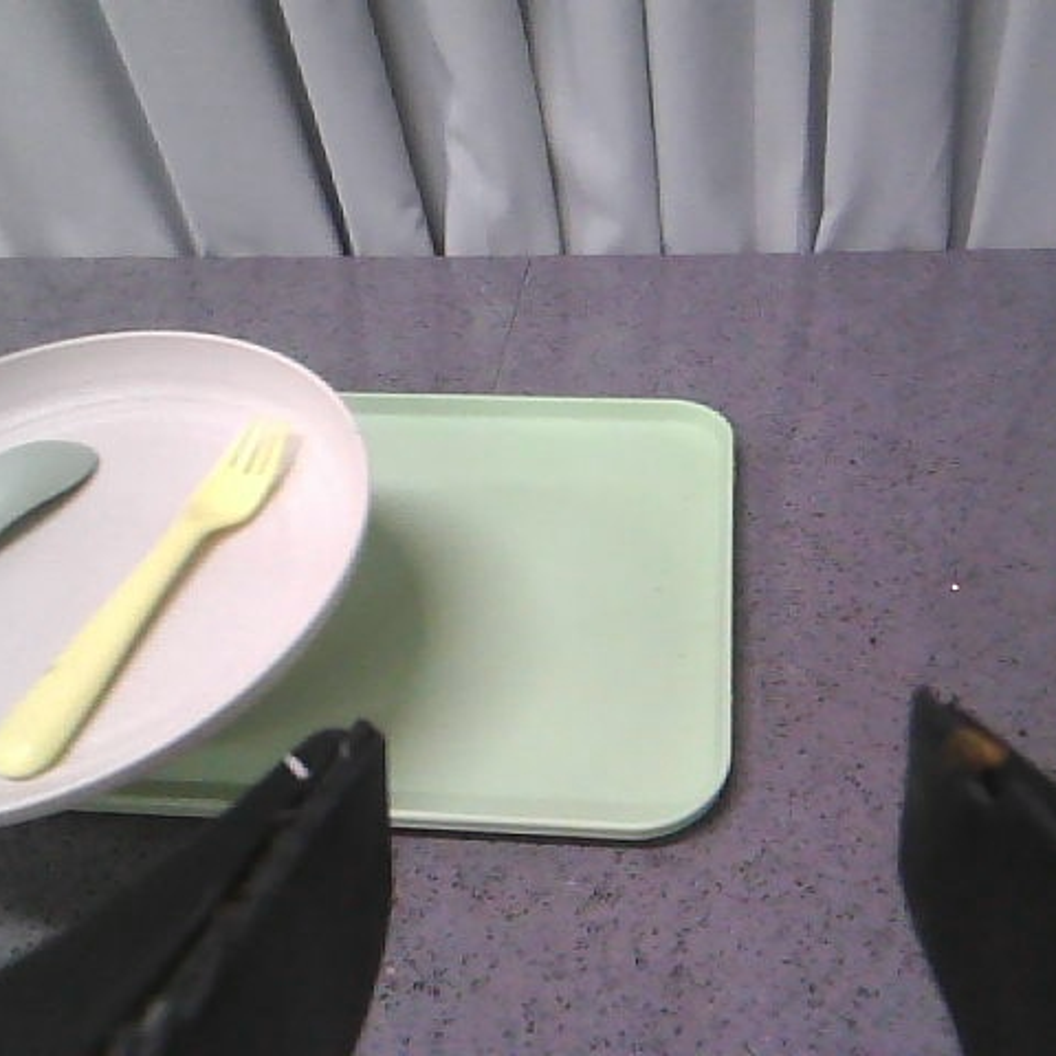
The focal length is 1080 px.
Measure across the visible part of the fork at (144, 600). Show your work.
Real size: about 16.7 cm
Edge pixels: (0, 775), (287, 430)
Size in the image = sqrt((287 - 0)^2 + (775 - 430)^2) = 449 px
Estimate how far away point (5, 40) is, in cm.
67.9
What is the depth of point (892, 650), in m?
0.44
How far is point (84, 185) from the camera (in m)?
0.74
